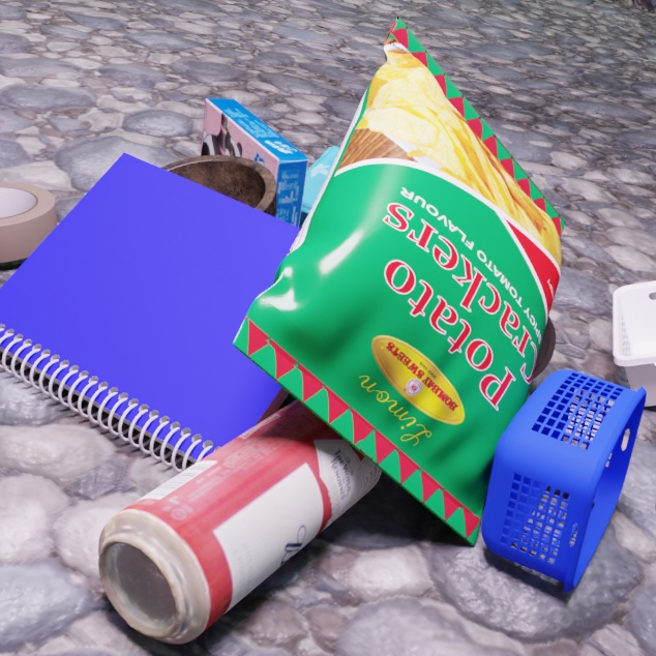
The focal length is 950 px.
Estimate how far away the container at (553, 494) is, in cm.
53.9
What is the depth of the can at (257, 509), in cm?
48.8
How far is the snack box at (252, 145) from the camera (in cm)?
85.6
